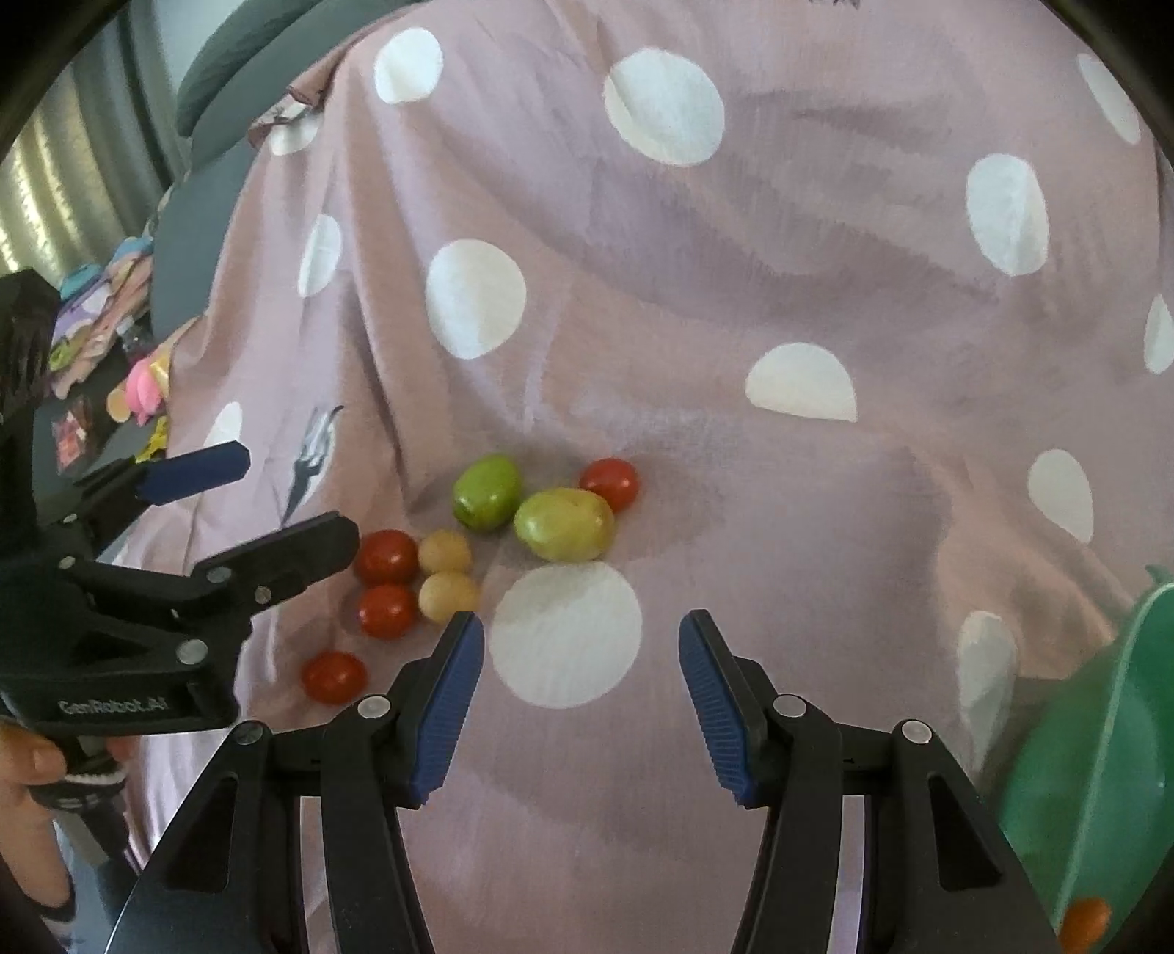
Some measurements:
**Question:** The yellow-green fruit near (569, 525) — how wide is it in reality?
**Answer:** The yellow-green fruit near (569, 525): about 4.5 centimetres.

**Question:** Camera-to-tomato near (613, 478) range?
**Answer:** I'd say 21.5 centimetres.

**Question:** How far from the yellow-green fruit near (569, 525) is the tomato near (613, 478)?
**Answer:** Looks like 3.6 centimetres.

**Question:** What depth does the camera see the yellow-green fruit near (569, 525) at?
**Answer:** Somewhere near 19.4 centimetres.

